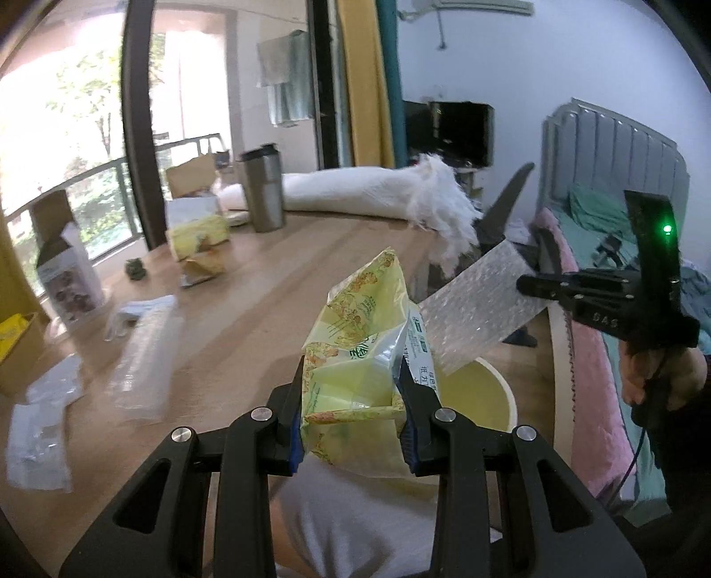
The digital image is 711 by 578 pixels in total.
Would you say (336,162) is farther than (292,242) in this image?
Yes

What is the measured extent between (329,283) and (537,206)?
206.7 cm

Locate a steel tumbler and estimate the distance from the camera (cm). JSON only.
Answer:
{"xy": [262, 191], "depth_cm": 47.2}

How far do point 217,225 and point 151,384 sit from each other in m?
0.365

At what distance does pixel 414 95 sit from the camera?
1621mm

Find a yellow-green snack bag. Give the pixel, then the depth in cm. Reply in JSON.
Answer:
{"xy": [360, 356], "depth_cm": 9.9}

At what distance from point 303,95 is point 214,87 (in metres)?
0.990

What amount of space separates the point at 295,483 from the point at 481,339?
0.197 m

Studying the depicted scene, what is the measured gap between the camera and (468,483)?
0.048 m

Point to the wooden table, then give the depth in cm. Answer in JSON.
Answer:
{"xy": [249, 311], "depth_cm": 29.7}

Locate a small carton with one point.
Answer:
(67,271)

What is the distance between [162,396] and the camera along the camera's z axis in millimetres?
190

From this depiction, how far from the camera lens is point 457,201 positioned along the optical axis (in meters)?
0.472

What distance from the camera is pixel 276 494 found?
131 millimetres

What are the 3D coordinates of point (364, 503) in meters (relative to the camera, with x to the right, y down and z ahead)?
(0.007, 0.124, 0.125)

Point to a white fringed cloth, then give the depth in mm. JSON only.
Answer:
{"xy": [378, 196], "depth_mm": 490}

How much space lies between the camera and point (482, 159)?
1.503 meters

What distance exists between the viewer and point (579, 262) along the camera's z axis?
0.871 meters

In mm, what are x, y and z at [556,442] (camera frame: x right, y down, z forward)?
(648, 478, 588)

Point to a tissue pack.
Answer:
[200, 236]

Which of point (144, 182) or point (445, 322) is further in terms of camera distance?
point (144, 182)

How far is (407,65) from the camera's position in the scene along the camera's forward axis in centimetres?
153.4

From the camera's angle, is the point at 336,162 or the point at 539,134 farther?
the point at 539,134
